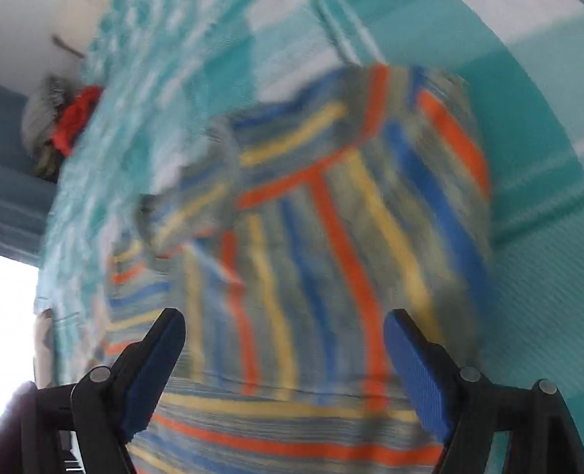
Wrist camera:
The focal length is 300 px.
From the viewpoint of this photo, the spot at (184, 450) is 19.2 cm away.
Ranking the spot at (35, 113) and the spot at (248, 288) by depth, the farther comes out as the spot at (35, 113).
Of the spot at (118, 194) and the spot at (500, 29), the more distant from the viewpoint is the spot at (118, 194).
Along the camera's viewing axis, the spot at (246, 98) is 23.0 cm out.
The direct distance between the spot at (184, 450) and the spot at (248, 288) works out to 15.9 cm.
